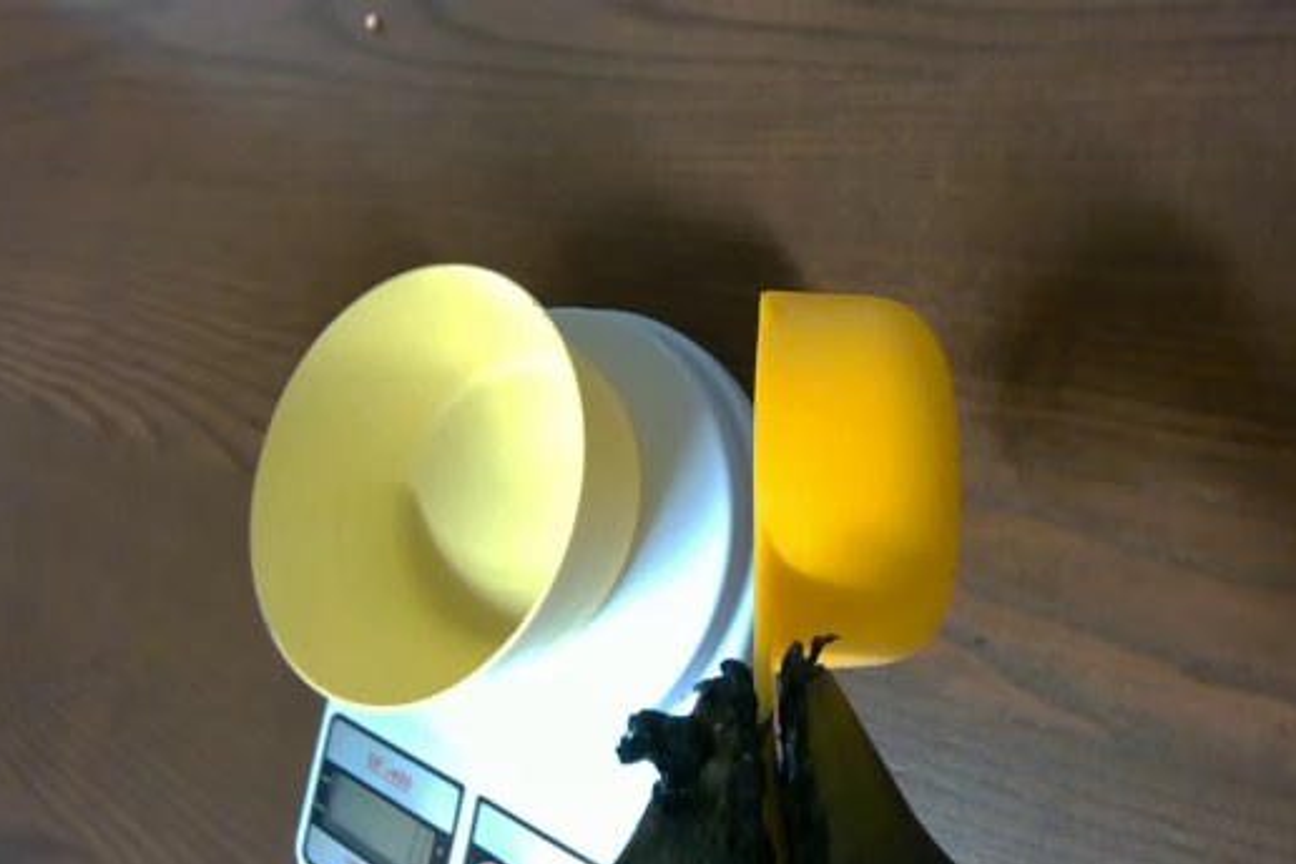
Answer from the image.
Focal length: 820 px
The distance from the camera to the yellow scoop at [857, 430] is 12.4 centimeters.
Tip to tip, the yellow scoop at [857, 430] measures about 6.3 centimeters.
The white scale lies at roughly 25.7 centimeters from the camera.
